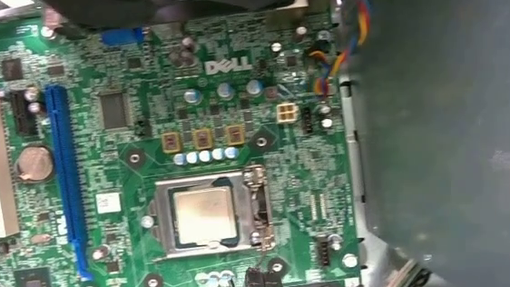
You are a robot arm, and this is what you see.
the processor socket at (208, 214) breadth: 0.045 metres.
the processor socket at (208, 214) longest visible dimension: 0.066 metres.
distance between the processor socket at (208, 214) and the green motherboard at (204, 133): 0.046 metres.
